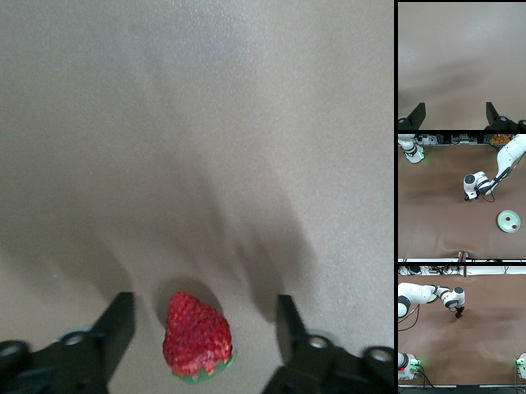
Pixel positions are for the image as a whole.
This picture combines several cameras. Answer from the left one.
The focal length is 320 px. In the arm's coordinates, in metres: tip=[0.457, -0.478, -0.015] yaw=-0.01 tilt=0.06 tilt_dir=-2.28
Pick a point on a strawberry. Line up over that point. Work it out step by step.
Strawberry: at (196, 336)
Going straight down, the gripper lands at: (204, 320)
Gap right in the picture ≈ -0.001 m
Gap up in the picture ≈ 0.008 m, after correcting for the viewing angle (in raw pixels, the point is below the landing spot)
Picture right, in the arm's axes = (cos(yaw), sin(yaw)) = (cos(-0.01), sin(-0.01)) = (1.000, -0.010)
Picture up, in the arm's axes = (-sin(yaw), cos(yaw)) = (0.010, 1.000)
Move = gap right · picture right + gap up · picture up = -0.001 · (1.000, -0.010) + 0.008 · (0.010, 1.000) = (-0.001, 0.008) m
Goal = tip + move = (0.457, -0.478) + (-0.001, 0.008) = (0.456, -0.470) m
Distance to move = √((-0.001)² + 0.008²) = 0.008 m
Lined up to begin with (within 0.02 m)? 0.008 < 0.02, so yes
